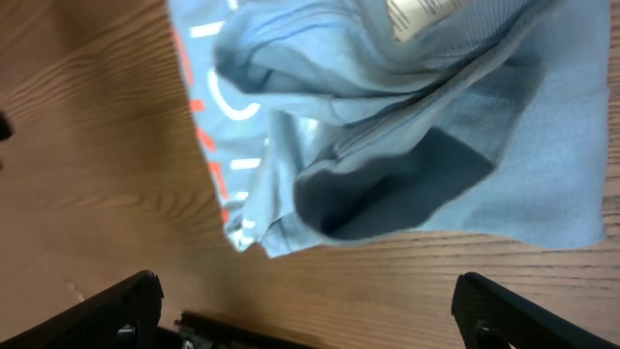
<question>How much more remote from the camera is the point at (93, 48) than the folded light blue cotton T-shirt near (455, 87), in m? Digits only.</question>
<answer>0.167</answer>
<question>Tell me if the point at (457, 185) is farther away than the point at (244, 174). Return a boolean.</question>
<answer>False</answer>
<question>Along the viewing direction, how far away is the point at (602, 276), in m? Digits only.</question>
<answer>0.177</answer>
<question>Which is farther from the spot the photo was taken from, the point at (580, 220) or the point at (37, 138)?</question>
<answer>point at (37, 138)</answer>
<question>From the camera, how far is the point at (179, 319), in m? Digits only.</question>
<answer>0.488</answer>
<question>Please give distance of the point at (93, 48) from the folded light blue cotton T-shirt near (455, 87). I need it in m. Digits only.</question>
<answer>0.318</answer>
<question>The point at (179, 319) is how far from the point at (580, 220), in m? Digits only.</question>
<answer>0.516</answer>
